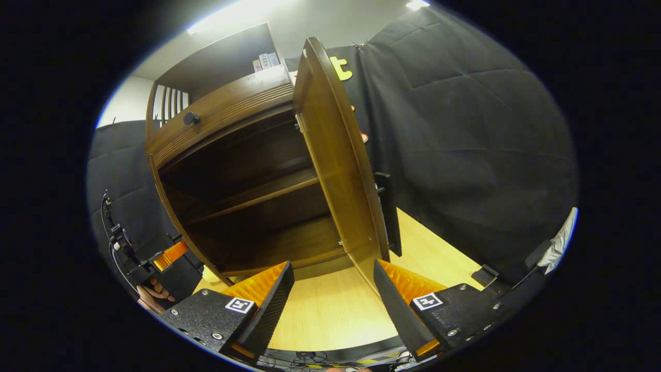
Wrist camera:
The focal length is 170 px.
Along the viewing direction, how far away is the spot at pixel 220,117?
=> 305 millimetres
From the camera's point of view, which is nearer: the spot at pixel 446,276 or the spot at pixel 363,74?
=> the spot at pixel 446,276
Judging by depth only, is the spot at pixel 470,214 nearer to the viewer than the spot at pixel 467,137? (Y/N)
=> N
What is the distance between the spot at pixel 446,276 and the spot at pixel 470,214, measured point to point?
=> 379 millimetres
